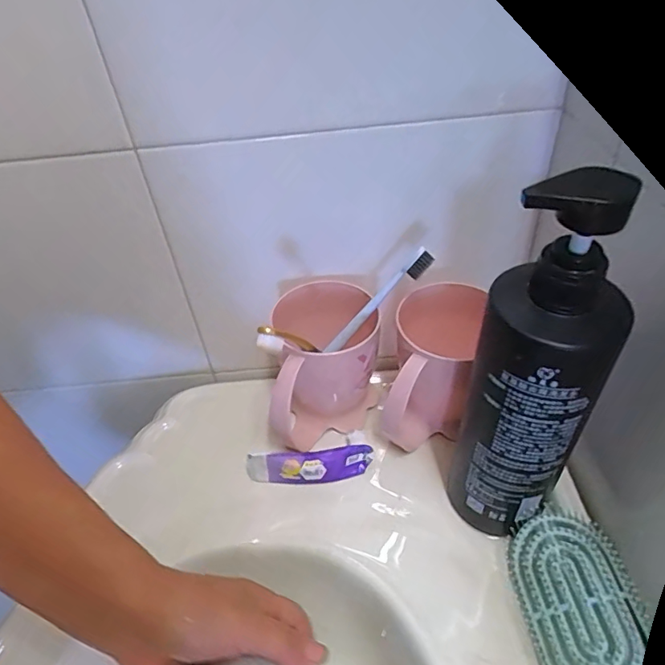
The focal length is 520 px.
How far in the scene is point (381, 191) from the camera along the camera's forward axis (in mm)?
581

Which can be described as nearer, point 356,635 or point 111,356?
point 356,635

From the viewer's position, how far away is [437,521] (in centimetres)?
42.3

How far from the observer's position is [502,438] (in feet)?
1.064

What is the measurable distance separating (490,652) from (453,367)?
195 millimetres

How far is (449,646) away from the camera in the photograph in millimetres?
357

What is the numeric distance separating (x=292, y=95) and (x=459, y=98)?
0.350 ft

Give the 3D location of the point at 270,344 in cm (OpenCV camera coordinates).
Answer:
(-4.2, 0.8, 35.1)

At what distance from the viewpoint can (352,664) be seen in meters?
0.414

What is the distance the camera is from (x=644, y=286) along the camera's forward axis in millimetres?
316

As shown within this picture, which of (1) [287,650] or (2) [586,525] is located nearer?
(1) [287,650]

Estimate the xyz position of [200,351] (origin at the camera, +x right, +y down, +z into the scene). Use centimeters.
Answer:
(-13.4, 1.9, 52.7)

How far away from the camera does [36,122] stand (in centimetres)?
40.2

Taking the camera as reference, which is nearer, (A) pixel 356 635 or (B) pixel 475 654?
(B) pixel 475 654

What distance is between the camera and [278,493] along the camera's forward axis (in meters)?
0.447

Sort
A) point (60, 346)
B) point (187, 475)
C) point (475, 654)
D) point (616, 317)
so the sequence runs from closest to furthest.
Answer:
point (616, 317), point (475, 654), point (187, 475), point (60, 346)

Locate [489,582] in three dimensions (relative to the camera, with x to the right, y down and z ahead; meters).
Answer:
(0.115, 0.184, 0.381)

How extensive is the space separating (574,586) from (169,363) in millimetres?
399

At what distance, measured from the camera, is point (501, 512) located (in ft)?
1.229

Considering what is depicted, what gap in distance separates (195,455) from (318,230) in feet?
1.101

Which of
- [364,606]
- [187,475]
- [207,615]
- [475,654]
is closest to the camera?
[207,615]

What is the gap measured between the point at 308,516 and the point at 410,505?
0.087 metres

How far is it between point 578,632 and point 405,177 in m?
0.414
